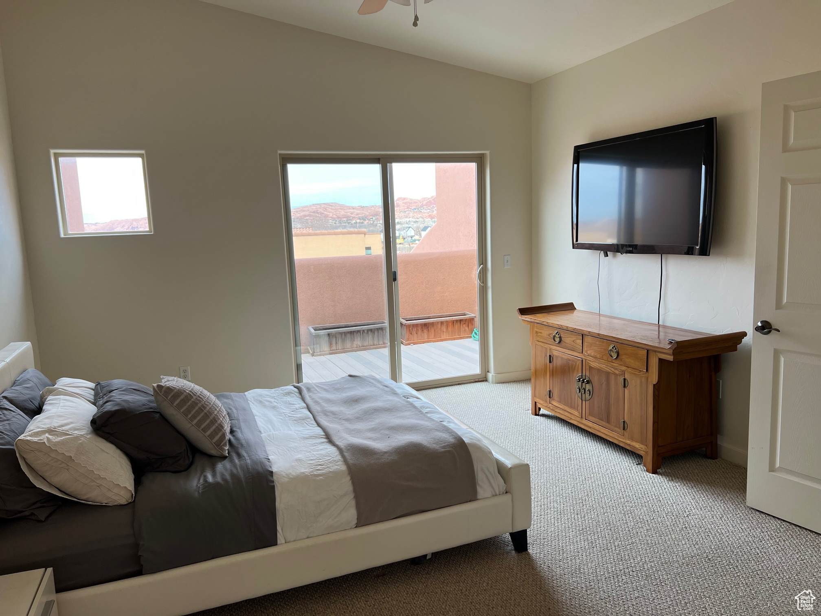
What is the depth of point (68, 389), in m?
2.56
